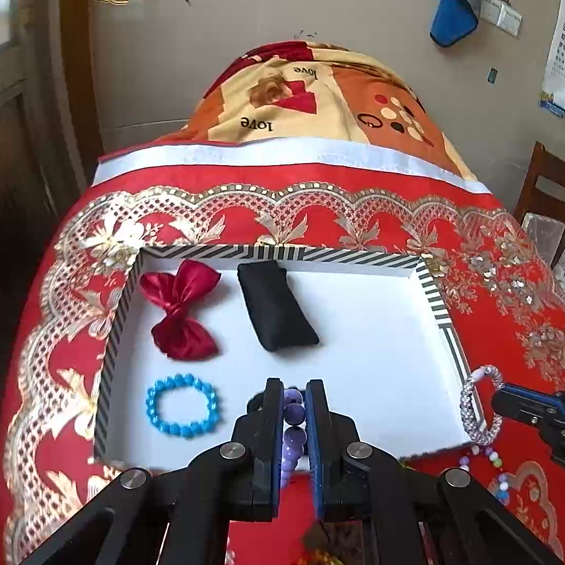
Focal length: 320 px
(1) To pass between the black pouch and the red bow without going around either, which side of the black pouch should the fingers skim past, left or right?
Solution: left
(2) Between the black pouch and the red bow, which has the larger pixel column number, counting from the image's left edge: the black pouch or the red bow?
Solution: the black pouch
